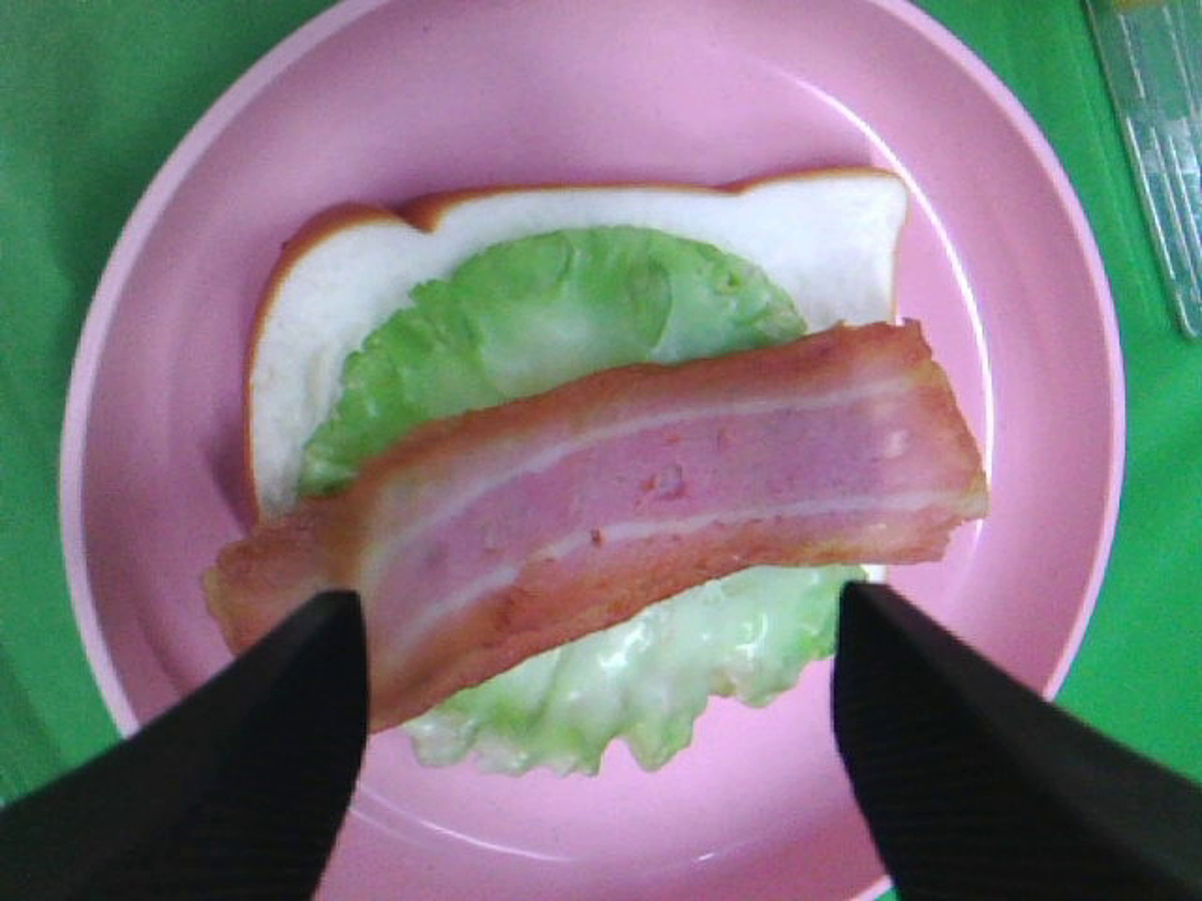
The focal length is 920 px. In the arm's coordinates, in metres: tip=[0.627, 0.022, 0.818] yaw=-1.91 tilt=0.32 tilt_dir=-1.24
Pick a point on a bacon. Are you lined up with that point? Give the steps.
Bacon: pixel (515, 526)
Going straight down, the gripper lands at: (522, 535)
Gap right in the picture ≈ -0.001 m
Gap up in the picture ≈ 0.002 m
Picture right, in the arm's axes = (cos(yaw), sin(yaw)) = (cos(-1.91), sin(-1.91)) = (-0.333, -0.943)
Picture up, in the arm's axes = (-sin(yaw), cos(yaw)) = (0.943, -0.333)
Move = gap right × picture right + gap up × picture up = -0.001 × (-0.333, -0.943) + 0.002 × (0.943, -0.333) = (0.002, 0.000) m
Target = tip + move = (0.627, 0.022) + (0.002, 0.000) = (0.629, 0.022) m
Length of the move = √(0.002² + 0.000²) = 0.002 m
Lined up (within 0.02 m)? 0.002 < 0.02, so yes
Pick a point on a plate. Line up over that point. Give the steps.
Plate: pixel (389, 102)
Going straight down, the gripper lands at: (522, 535)
Gap right in the picture ≈ -0.021 m
Gap up in the picture ≈ 0.077 m
Picture right, in the arm's axes = (cos(yaw), sin(yaw)) = (cos(-1.91), sin(-1.91)) = (-0.333, -0.943)
Picture up, in the arm's axes = (-sin(yaw), cos(yaw)) = (0.943, -0.333)
Move = gap right × picture right + gap up × picture up = -0.021 × (-0.333, -0.943) + 0.077 × (0.943, -0.333) = (0.080, -0.006) m
Target = tip + move = (0.627, 0.022) + (0.080, -0.006) = (0.707, 0.016) m
Length of the move = √(0.080² + (-0.006)²) = 0.080 m
Lined up before moving (within 0.02 m)? 0.080 ≥ 0.02, so no
